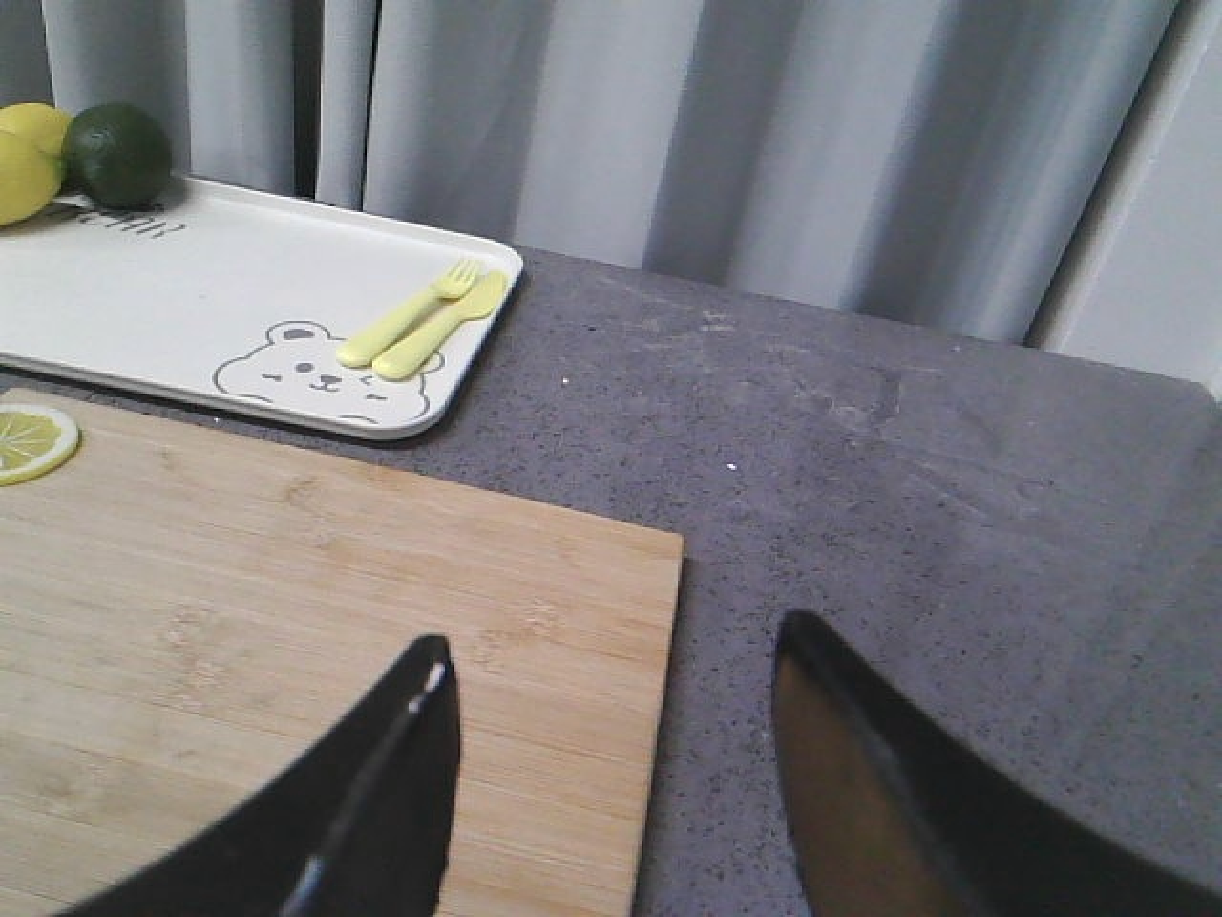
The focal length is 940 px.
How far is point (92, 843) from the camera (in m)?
0.277
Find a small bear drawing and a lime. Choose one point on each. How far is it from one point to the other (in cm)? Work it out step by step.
Small bear drawing: pixel (294, 373), depth ≈ 52.2 cm
Lime: pixel (117, 148), depth ≈ 62.4 cm
Gap across the image ≈ 21.5 cm
Depth gap = 62.4 - 52.2 = 10.2 cm
Total distance = sqrt(gap across the image^2 + depth gap^2) = sqrt(21.5^2 + 10.2^2) = 23.8 cm
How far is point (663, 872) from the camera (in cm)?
31.1
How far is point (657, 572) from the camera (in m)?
0.411
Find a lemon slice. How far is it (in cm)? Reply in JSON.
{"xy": [41, 438], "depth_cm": 41.7}
